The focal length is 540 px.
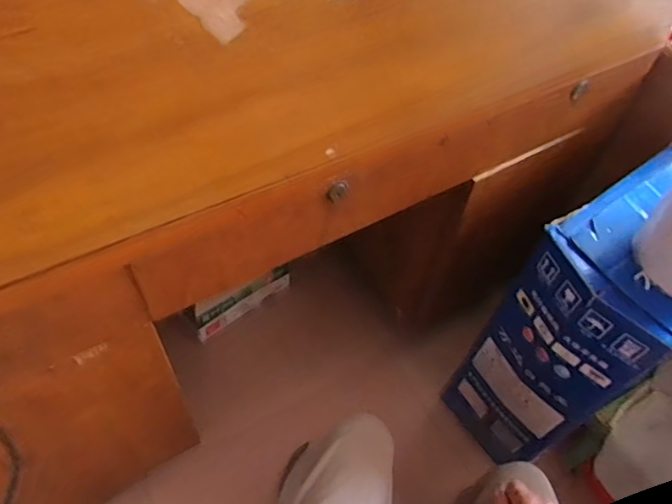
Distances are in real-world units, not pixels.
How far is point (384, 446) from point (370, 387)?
54.4 cm

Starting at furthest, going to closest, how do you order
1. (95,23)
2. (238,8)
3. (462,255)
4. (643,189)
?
(462,255)
(643,189)
(238,8)
(95,23)

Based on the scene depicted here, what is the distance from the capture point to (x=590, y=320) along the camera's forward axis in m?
0.68

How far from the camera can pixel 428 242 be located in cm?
97.3

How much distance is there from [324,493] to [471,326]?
525 mm

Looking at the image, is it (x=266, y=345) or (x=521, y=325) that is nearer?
(x=521, y=325)

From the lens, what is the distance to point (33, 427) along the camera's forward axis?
62.8 centimetres

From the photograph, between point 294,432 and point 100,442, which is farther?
point 294,432

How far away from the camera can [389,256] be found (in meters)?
1.05

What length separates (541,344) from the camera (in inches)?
31.19

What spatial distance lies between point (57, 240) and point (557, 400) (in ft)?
2.44

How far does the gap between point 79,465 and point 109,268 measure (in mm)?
417

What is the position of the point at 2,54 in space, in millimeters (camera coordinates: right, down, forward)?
(-188, -111, 301)

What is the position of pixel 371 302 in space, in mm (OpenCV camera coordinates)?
(84, 121, 1281)

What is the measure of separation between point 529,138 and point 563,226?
0.503 feet

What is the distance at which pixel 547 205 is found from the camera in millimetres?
934

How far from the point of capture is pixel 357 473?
0.66 metres

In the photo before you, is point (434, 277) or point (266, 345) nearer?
point (434, 277)

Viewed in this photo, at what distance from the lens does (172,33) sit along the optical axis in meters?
0.34

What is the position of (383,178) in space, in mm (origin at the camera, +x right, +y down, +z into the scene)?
(56, -87, 637)

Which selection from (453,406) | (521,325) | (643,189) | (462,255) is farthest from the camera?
(453,406)

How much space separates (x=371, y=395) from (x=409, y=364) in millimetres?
117

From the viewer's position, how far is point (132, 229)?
1.576ft
